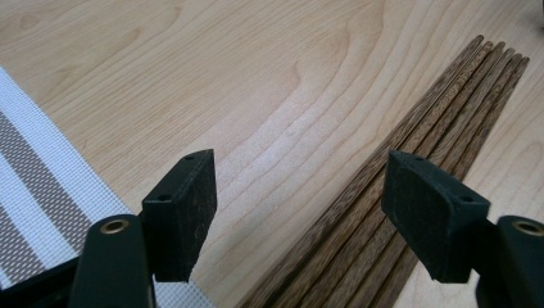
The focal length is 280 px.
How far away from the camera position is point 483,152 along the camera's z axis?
0.475 ft

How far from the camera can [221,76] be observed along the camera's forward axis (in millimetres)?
165

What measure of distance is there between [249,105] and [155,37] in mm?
83

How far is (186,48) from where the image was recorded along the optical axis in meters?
0.18

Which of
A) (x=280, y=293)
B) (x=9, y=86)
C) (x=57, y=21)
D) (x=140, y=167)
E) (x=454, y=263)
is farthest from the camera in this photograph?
(x=57, y=21)

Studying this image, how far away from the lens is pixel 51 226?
4.78 inches

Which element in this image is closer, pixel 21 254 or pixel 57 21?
pixel 21 254

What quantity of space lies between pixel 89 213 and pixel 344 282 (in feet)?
0.38

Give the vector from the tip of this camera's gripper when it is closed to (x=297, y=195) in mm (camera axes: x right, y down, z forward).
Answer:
(2, 12, 18)

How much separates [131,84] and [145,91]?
0.01 m

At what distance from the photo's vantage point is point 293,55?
0.573ft

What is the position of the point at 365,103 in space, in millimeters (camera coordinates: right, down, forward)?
(53, -29, 158)

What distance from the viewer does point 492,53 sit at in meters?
0.18

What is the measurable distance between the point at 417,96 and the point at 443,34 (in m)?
0.06

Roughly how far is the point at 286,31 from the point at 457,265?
165 mm

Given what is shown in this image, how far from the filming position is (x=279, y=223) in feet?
0.41

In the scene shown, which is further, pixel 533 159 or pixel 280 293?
pixel 533 159

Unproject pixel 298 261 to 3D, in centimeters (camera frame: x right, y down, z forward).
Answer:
(1.1, 4.5, 11.6)

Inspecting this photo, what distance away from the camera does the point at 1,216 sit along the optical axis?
123 millimetres

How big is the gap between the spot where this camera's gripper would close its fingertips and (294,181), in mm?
22

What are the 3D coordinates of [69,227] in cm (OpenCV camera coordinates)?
(-8.9, 3.2, 12.1)

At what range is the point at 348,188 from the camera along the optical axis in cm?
13.3

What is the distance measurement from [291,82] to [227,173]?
0.07 meters

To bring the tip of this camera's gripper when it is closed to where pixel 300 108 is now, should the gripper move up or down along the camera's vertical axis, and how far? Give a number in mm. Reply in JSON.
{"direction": "up", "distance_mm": 33}

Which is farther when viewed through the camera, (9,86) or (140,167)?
(9,86)

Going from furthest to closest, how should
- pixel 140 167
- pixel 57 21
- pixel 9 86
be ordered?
pixel 57 21 > pixel 9 86 > pixel 140 167

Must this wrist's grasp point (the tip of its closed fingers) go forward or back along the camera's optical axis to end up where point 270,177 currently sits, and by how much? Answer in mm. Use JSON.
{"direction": "forward", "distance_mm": 22}
